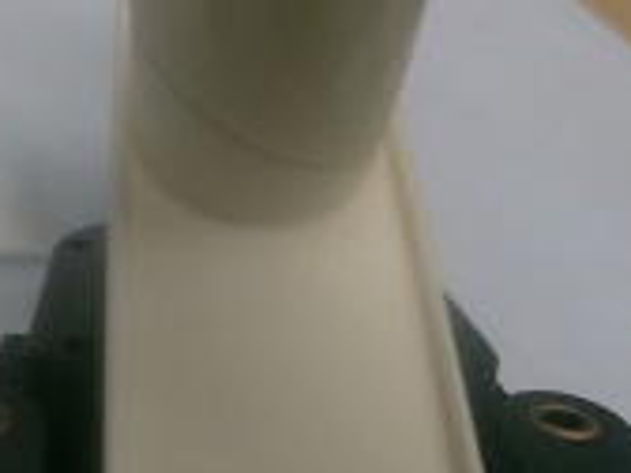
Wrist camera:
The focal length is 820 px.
Q: what depth is the cream brush handle at x=283, y=441 at
I need it in millimeters. A rough figure will do.
A: 73 mm
Q: Is pixel x=125, y=309 or is pixel x=538, y=185 the farther one from the camera?
A: pixel x=538, y=185
Q: Which one is more distant from the lens: pixel x=313, y=212 or pixel x=569, y=381?
A: pixel x=569, y=381
Q: If I'm looking through this camera, how far away is pixel x=137, y=272 (millimeters)? A rough figure will do.
A: 84 mm
Q: Calculate the distance from pixel x=137, y=272 to the cream brush handle at x=283, y=441. I need it in millimeters. A rough figure will do.
A: 24 mm
Q: Kindly provide the distance between pixel x=125, y=309 and pixel x=538, y=185. I need it in millimeters. A rough figure will do.
A: 173 mm
